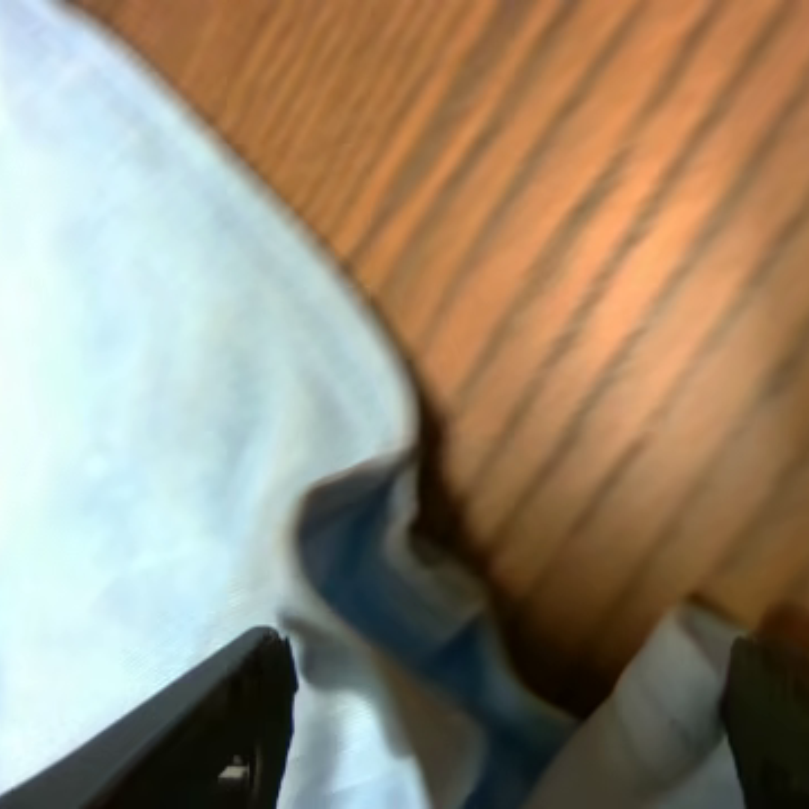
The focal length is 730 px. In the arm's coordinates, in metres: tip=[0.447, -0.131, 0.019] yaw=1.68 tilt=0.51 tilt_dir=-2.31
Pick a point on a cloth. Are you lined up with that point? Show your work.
Cloth: at (102, 473)
Spot straight below the gripper: (565, 604)
Error right in the picture ≈ -0.106 m
Error up in the picture ≈ 0.016 m
Picture right, in the arm's axes = (cos(yaw), sin(yaw)) = (cos(1.68), sin(1.68)) = (-0.109, 0.994)
Picture up, in the arm's axes = (-sin(yaw), cos(yaw)) = (-0.994, -0.109)
Move = error right × picture right + error up × picture up = -0.106 × (-0.109, 0.994) + 0.016 × (-0.994, -0.109) = (-0.004, -0.107) m
Target = tip + move = (0.447, -0.131) + (-0.004, -0.107) = (0.443, -0.238) m
Length of the move = √((-0.004)² + (-0.107)²) = 0.107 m
Lined up (within 0.02 m)? 0.107 ≥ 0.02, so no
